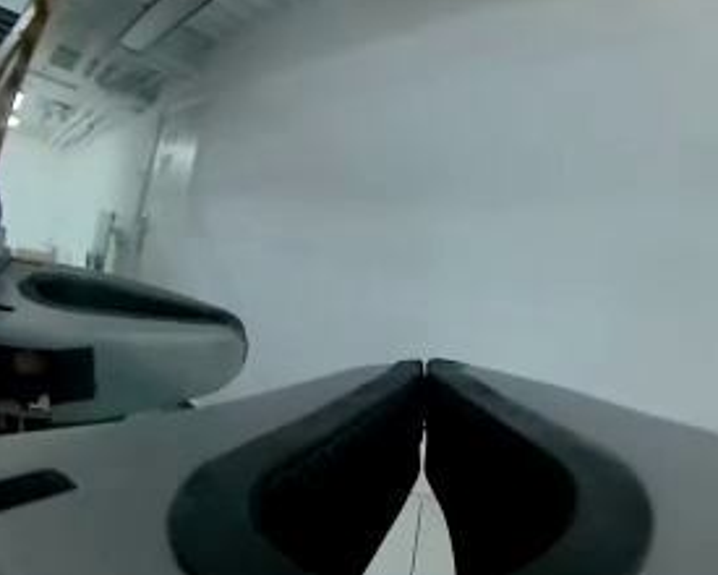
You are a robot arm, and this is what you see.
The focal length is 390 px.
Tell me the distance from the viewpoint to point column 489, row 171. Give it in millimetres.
Around 1147 millimetres
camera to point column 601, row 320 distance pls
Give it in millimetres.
Around 923 millimetres
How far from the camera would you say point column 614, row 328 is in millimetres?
Around 901 millimetres
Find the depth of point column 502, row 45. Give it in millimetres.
Around 1105 millimetres
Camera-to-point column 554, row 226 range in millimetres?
Around 1007 millimetres
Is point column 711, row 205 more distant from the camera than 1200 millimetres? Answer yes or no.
No
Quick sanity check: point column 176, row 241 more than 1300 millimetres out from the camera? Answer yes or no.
Yes
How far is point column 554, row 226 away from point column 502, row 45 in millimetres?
Around 672 millimetres
